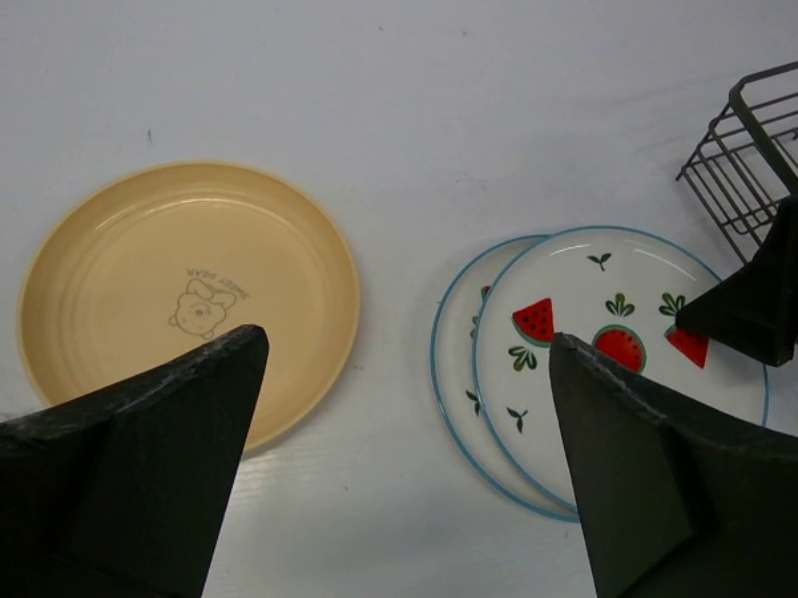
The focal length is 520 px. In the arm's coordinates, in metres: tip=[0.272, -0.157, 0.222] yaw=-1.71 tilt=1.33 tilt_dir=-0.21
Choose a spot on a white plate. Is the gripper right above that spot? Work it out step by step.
White plate: at (456, 315)
Where the gripper would land: (335, 443)
Gap right in the image: about 0.076 m
Gap up in the image: about 0.087 m
Image right, in the arm's axes = (cos(yaw), sin(yaw)) = (cos(-1.71), sin(-1.71)) = (-0.139, -0.990)
Image up, in the arm's axes = (-sin(yaw), cos(yaw)) = (0.990, -0.139)
Move = gap right * image right + gap up * image up = 0.076 * (-0.139, -0.990) + 0.087 * (0.990, -0.139) = (0.076, -0.087) m
Target = tip + move = (0.272, -0.157) + (0.076, -0.087) = (0.348, -0.244) m
Distance to move = sqrt(0.076^2 + (-0.087)^2) = 0.116 m
Lined up (within 0.02 m)? 0.116 >= 0.02, so no
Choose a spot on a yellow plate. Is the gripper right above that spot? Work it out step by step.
Yellow plate: at (188, 251)
Where the gripper would land: (335, 443)
Gap right in the image: about -0.108 m
Gap up in the image: about 0.118 m
Image right, in the arm's axes = (cos(yaw), sin(yaw)) = (cos(-1.71), sin(-1.71)) = (-0.139, -0.990)
Image up, in the arm's axes = (-sin(yaw), cos(yaw)) = (0.990, -0.139)
Move = gap right * image right + gap up * image up = -0.108 * (-0.139, -0.990) + 0.118 * (0.990, -0.139) = (0.132, 0.091) m
Target = tip + move = (0.272, -0.157) + (0.132, 0.091) = (0.404, -0.066) m
Distance to move = sqrt(0.132^2 + 0.091^2) = 0.160 m
Lined up (within 0.02 m)? 0.160 >= 0.02, so no
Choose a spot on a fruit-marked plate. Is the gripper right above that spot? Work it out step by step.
Fruit-marked plate: at (609, 286)
Where the gripper would land: (335, 443)
Gap right in the image: about 0.194 m
Gap up in the image: about 0.118 m
Image right, in the arm's axes = (cos(yaw), sin(yaw)) = (cos(-1.71), sin(-1.71)) = (-0.139, -0.990)
Image up, in the arm's axes = (-sin(yaw), cos(yaw)) = (0.990, -0.139)
Move = gap right * image right + gap up * image up = 0.194 * (-0.139, -0.990) + 0.118 * (0.990, -0.139) = (0.090, -0.208) m
Target = tip + move = (0.272, -0.157) + (0.090, -0.208) = (0.362, -0.365) m
Distance to move = sqrt(0.090^2 + (-0.208)^2) = 0.227 m
Lined up (within 0.02 m)? 0.227 >= 0.02, so no
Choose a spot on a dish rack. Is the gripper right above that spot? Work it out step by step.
Dish rack: at (764, 152)
Where the gripper would land: (335, 443)
Gap right in the image: about 0.281 m
Gap up in the image: about 0.198 m
Image right, in the arm's axes = (cos(yaw), sin(yaw)) = (cos(-1.71), sin(-1.71)) = (-0.139, -0.990)
Image up, in the arm's axes = (-sin(yaw), cos(yaw)) = (0.990, -0.139)
Move = gap right * image right + gap up * image up = 0.281 * (-0.139, -0.990) + 0.198 * (0.990, -0.139) = (0.157, -0.306) m
Target = tip + move = (0.272, -0.157) + (0.157, -0.306) = (0.429, -0.463) m
Distance to move = sqrt(0.157^2 + (-0.306)^2) = 0.344 m
Lined up (within 0.02 m)? 0.344 >= 0.02, so no
